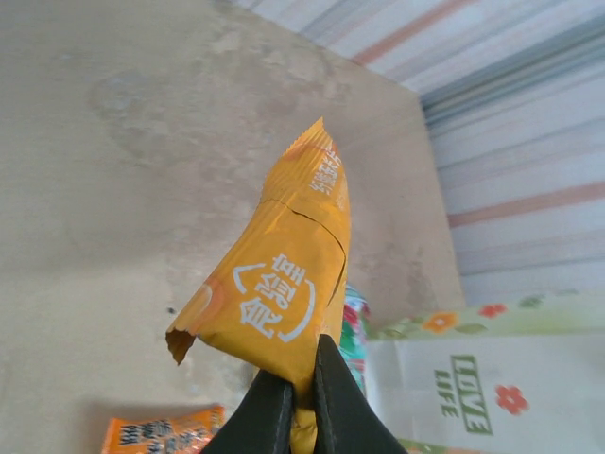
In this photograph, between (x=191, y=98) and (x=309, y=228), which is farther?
(x=191, y=98)

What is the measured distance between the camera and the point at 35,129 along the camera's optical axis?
0.238m

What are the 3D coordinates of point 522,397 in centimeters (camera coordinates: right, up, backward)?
(20.2, -15.6, -32.9)

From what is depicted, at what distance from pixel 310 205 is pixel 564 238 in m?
0.744

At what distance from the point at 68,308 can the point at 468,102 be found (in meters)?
0.793

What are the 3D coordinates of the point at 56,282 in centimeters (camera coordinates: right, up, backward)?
(-15.2, -3.6, -22.9)

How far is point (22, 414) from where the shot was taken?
20.4cm

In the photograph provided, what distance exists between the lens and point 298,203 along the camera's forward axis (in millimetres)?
117

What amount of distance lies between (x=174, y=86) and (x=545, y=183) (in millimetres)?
687

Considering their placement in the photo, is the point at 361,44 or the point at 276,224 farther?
the point at 361,44

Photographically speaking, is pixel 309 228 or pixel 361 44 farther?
pixel 361 44

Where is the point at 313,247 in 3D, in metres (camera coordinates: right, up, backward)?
(0.004, -0.006, -0.101)

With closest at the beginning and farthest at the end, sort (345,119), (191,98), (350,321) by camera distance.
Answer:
1. (191,98)
2. (350,321)
3. (345,119)

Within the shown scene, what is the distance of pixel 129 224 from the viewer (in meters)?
0.271

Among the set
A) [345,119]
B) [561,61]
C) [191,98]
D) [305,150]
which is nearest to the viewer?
[305,150]

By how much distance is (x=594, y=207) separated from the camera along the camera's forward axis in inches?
25.49

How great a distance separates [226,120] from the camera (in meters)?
0.362

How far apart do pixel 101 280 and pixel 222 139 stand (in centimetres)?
17.0

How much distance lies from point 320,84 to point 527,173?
18.59 inches

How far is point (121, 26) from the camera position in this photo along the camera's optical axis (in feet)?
0.975

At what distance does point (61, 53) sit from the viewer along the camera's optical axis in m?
0.259

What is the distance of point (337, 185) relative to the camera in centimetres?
14.1

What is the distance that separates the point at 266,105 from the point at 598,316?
0.369m
